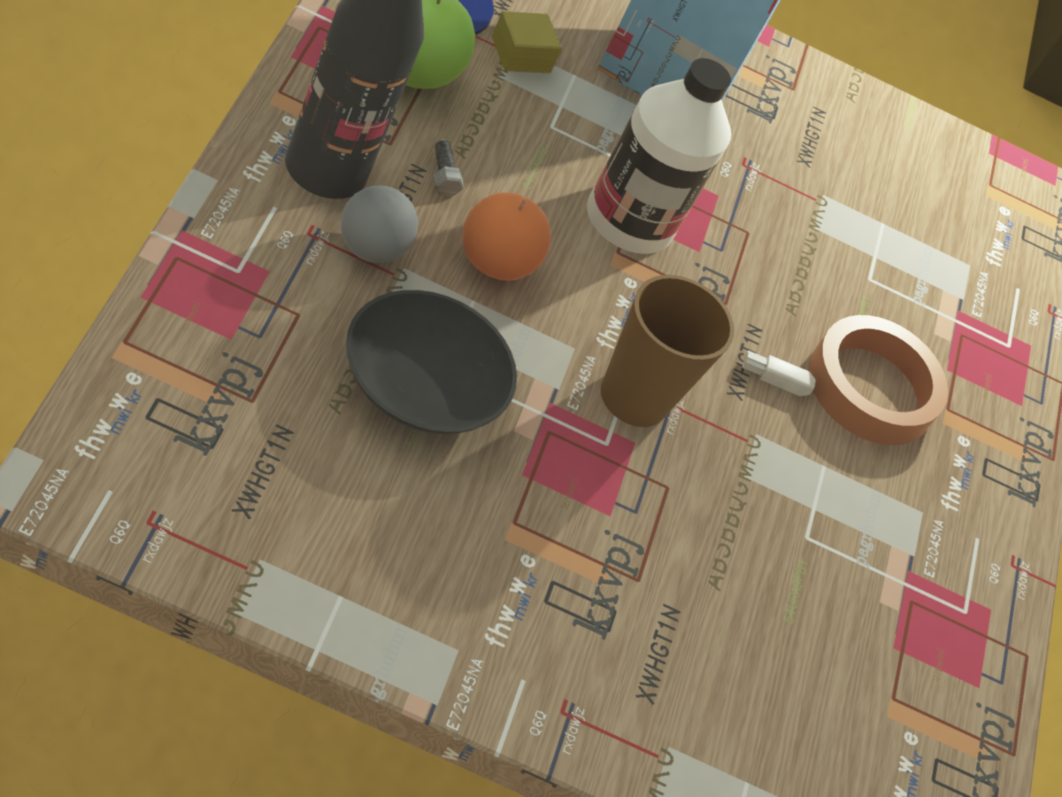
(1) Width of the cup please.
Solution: Maybe 0.06 m.
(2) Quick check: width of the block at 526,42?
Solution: It measures about 0.05 m.
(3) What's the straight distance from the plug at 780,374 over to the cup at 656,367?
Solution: That's roughly 0.15 m.
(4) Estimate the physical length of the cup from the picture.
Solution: I'd put the cup at 0.10 m.
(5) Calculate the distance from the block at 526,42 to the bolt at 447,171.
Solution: That's roughly 0.16 m.
